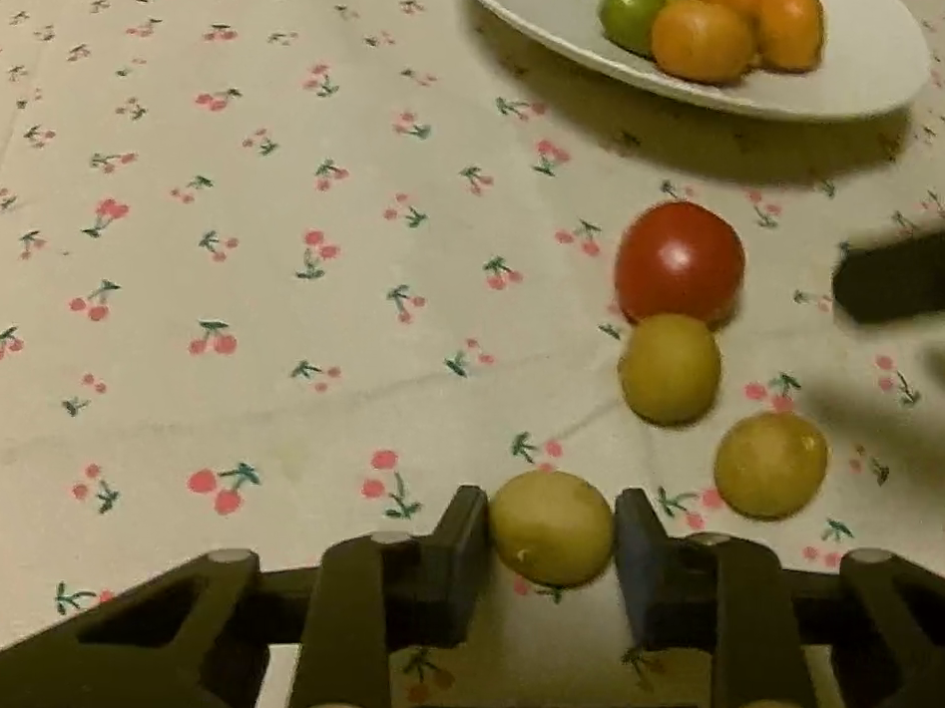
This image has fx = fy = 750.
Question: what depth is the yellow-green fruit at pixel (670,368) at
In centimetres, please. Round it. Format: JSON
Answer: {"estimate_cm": 18}

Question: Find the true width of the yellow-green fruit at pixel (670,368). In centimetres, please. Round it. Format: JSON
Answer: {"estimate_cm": 3}

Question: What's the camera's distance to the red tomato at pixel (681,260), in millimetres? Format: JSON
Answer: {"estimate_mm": 197}

